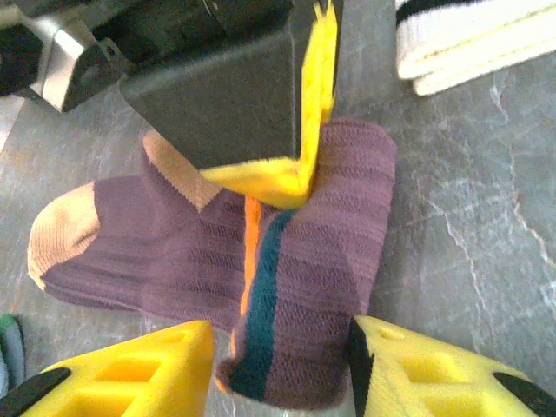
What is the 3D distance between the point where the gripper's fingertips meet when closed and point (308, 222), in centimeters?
3.5

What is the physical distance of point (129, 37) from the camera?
96 millimetres

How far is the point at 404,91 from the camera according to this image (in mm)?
135

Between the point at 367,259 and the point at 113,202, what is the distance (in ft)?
0.546

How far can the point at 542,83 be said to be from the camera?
107 millimetres

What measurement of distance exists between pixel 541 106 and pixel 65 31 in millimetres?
154

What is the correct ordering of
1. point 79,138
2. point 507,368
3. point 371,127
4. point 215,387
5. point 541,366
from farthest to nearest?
point 79,138
point 215,387
point 371,127
point 541,366
point 507,368

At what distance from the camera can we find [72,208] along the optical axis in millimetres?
221

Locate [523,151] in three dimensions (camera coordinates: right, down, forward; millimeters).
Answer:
(77, -18, 104)

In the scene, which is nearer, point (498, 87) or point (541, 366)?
point (541, 366)

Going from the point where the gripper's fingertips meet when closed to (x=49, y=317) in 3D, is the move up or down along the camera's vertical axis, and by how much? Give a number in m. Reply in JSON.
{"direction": "down", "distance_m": 0.042}

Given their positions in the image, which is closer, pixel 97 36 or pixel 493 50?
pixel 97 36

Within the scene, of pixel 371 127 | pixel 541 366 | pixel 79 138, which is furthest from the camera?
pixel 79 138

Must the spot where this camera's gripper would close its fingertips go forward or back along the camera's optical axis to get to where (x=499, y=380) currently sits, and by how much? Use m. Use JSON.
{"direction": "back", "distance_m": 0.034}

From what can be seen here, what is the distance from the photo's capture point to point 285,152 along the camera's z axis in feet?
0.308

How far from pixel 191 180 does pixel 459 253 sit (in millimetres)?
108

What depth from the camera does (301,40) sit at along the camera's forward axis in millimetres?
75

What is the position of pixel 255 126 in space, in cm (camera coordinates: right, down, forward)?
(-0.5, -2.2, 9.1)

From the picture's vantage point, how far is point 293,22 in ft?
0.239

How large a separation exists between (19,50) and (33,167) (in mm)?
309

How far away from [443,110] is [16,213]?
40.2 cm

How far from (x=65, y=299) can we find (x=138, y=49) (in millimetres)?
166

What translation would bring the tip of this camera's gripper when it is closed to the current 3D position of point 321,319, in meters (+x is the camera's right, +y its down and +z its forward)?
(0.012, -0.004, 0.003)

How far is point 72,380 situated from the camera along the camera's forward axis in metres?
0.063

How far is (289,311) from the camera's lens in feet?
0.318

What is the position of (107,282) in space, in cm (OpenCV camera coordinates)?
(-9.0, 4.0, 18.3)

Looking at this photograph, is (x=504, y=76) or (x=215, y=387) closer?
(x=504, y=76)
